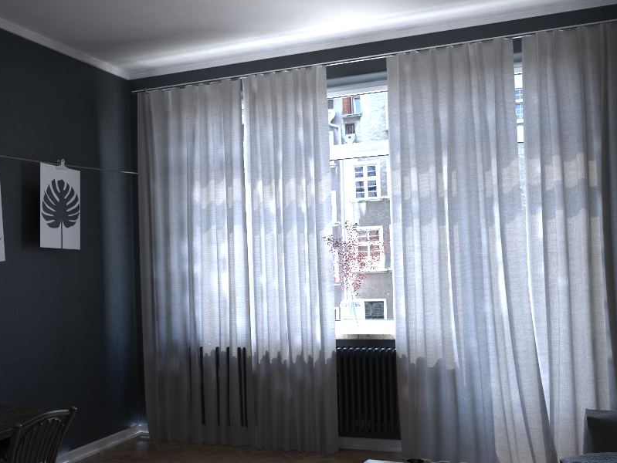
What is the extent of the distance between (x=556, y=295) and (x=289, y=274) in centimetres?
181

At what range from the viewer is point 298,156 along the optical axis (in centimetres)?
495

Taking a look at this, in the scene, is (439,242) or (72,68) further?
(72,68)

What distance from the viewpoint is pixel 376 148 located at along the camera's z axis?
5176 mm

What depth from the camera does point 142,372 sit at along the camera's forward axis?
5601 millimetres

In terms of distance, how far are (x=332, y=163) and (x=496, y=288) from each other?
1.63 meters

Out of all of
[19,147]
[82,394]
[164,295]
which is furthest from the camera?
[164,295]

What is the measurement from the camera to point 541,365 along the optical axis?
4.36m

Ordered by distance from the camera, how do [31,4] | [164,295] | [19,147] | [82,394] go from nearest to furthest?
[31,4] → [19,147] → [82,394] → [164,295]

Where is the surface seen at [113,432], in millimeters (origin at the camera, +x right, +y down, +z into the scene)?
(-1527, 1573, 5286)

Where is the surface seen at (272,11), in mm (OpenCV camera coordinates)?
(-231, -1430, 4487)

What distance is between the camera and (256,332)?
5012mm

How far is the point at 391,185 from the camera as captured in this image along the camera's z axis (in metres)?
4.75

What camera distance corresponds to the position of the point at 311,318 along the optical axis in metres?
4.86

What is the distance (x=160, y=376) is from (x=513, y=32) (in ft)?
11.9

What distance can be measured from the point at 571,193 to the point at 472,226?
637 millimetres

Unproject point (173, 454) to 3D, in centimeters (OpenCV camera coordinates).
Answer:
(-98, 162, 491)

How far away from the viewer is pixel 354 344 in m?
4.98

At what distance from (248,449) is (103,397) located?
1.20 metres

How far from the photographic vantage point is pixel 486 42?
4.57 metres

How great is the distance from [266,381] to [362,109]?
7.13ft

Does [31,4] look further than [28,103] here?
No

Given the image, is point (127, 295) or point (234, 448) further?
point (127, 295)
